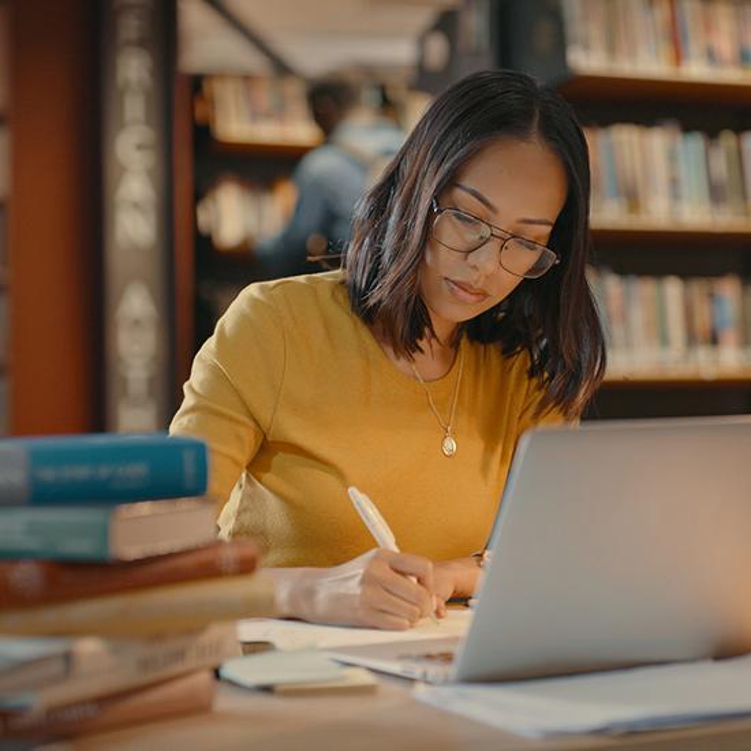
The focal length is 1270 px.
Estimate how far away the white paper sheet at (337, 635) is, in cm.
119.7
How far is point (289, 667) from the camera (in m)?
0.98
